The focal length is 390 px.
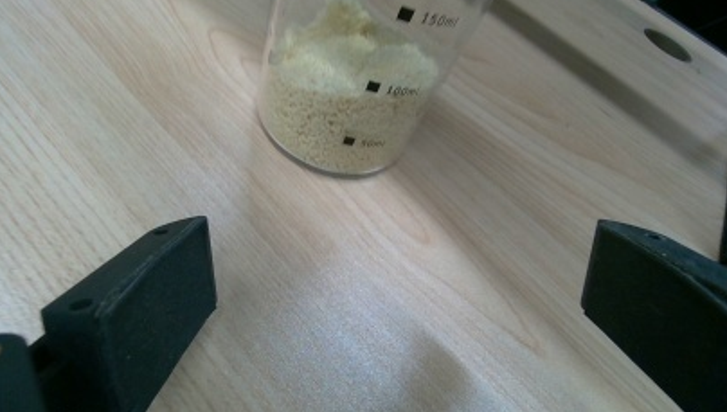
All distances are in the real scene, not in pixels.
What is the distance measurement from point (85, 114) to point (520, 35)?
0.838 ft

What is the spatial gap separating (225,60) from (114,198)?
75 mm

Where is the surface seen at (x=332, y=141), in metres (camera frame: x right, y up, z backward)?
(-0.010, 0.020, -0.123)

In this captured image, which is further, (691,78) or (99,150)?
(691,78)

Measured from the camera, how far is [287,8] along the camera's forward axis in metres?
0.10

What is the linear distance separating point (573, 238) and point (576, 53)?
18.1cm

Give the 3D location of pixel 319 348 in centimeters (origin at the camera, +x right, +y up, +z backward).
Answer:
(-1.2, -3.7, -10.3)

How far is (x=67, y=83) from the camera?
125 mm

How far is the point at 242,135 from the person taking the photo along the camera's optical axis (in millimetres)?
136

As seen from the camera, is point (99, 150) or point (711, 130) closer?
point (99, 150)

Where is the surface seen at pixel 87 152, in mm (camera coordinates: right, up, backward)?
(-81, 16, -113)

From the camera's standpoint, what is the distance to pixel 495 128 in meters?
0.19

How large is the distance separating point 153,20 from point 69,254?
0.11 m

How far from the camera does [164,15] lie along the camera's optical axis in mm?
159

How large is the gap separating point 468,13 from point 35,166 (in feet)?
0.40

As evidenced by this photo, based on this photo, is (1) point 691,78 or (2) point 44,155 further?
(1) point 691,78

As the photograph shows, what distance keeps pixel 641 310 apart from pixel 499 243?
0.07m

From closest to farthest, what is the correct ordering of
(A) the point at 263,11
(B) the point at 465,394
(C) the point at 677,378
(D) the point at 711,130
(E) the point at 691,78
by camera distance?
(C) the point at 677,378 < (B) the point at 465,394 < (A) the point at 263,11 < (D) the point at 711,130 < (E) the point at 691,78

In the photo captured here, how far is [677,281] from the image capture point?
0.215ft

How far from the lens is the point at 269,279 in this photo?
10.9 centimetres

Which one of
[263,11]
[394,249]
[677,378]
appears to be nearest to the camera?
[677,378]

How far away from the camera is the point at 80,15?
144 millimetres

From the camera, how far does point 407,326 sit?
114mm
